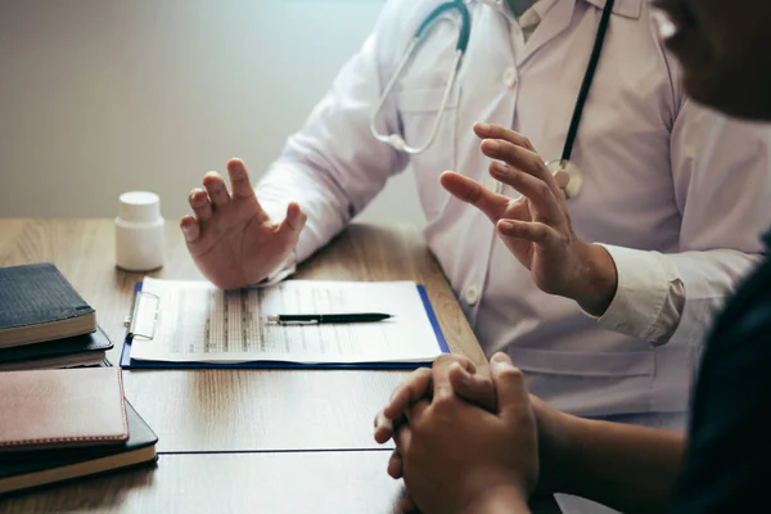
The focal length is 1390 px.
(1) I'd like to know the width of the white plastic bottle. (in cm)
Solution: 5 cm, roughly.
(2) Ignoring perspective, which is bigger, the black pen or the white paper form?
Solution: Looks like the white paper form.
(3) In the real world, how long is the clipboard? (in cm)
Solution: 32 cm, roughly.
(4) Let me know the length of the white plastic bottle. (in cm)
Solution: Somewhere around 9 cm.
